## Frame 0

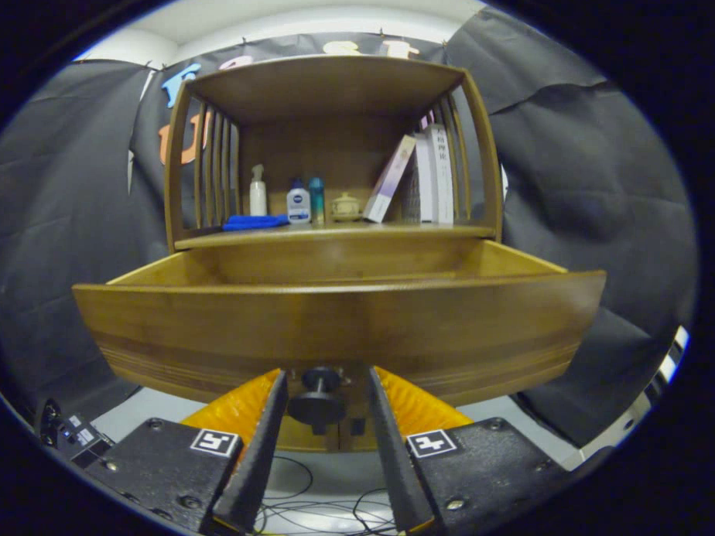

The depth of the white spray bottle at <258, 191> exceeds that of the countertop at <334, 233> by 24.3 centimetres.
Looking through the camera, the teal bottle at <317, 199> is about 63.9 centimetres away.
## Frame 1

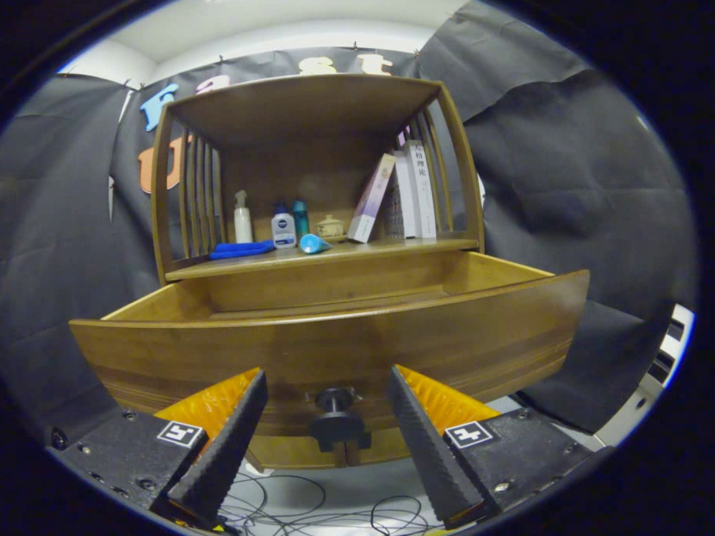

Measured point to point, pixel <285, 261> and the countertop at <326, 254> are 6.0 centimetres apart.
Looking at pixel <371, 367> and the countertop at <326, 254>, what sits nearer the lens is pixel <371, 367>.
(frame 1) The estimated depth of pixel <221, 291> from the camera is 43.3 centimetres.
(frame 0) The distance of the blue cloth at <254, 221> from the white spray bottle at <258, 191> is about 13.5 centimetres.
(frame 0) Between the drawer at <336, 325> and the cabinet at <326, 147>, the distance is 64.6 centimetres.
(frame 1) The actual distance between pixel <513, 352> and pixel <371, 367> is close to 12.9 centimetres.
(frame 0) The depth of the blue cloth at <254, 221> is 52.1 centimetres.
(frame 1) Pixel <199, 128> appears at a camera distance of 39.4 centimetres.
